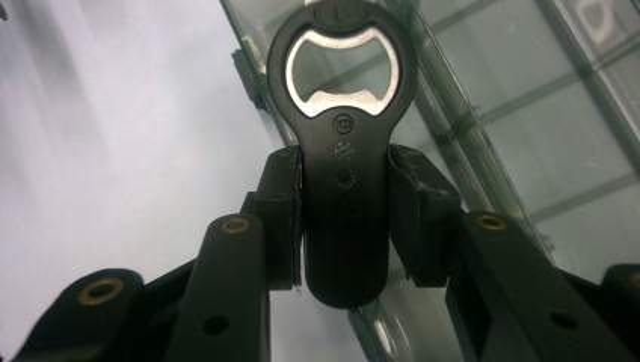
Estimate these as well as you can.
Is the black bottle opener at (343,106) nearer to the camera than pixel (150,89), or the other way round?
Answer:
The black bottle opener at (343,106).
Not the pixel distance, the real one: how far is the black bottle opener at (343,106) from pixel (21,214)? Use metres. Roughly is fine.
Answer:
I'd say 0.23m.
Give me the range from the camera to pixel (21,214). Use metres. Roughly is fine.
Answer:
Roughly 0.21m from the viewpoint.
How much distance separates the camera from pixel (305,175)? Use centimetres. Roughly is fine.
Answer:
The depth is 9cm.
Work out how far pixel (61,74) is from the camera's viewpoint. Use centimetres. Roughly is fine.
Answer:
I'd say 20cm.
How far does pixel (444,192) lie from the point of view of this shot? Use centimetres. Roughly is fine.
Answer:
I'd estimate 7cm.
